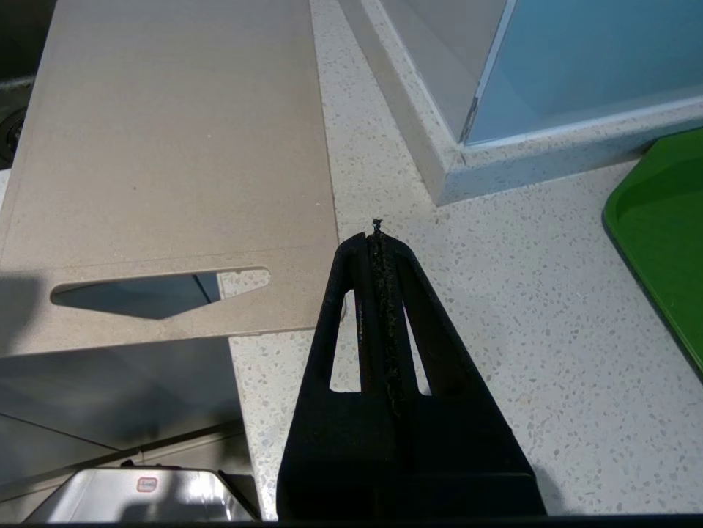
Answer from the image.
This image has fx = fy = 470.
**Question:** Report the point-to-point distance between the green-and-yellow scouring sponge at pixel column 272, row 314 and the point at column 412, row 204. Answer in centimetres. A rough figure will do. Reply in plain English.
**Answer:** I don't see any green-and-yellow scouring sponge in this image.

